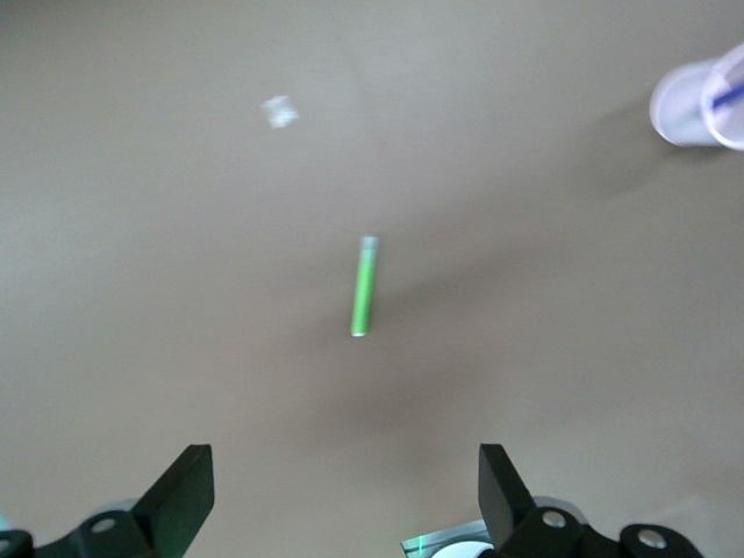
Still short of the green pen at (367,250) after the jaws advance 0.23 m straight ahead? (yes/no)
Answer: yes
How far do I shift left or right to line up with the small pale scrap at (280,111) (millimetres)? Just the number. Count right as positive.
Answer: -99
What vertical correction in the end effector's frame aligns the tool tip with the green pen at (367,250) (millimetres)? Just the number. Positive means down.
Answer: -69
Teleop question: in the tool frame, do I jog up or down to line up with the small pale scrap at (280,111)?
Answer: up
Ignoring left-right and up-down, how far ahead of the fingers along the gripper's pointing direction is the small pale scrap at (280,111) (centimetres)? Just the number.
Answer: 37.2
